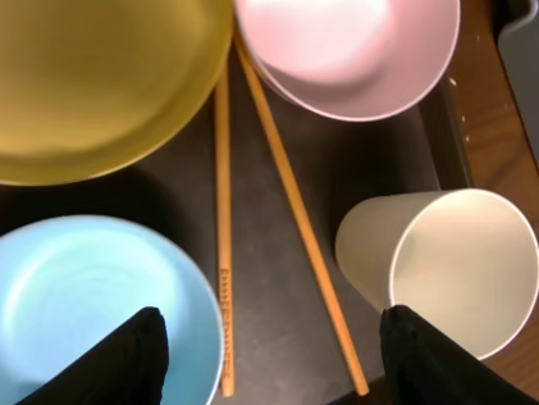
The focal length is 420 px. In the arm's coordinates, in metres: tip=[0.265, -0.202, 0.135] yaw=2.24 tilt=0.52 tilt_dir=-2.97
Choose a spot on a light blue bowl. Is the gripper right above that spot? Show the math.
Light blue bowl: at (67, 276)
Where the gripper would land: (200, 241)
Error right in the image ≈ -0.068 m
Error up in the image ≈ -0.016 m
Image right, in the arm's axes = (cos(yaw), sin(yaw)) = (cos(2.24), sin(2.24)) = (-0.620, 0.784)
Image up, in the arm's axes = (-sin(yaw), cos(yaw)) = (-0.784, -0.620)
Move = error right × image right + error up × image up = -0.068 × (-0.620, 0.784) + (-0.016) × (-0.784, -0.620) = (0.055, -0.043) m
New position = tip + move = (0.265, -0.202) + (0.055, -0.043) = (0.320, -0.245) m
Distance to move = √(0.055² + (-0.043)²) = 0.070 m
Lined up (within 0.02 m)? 0.070 ≥ 0.02, so no
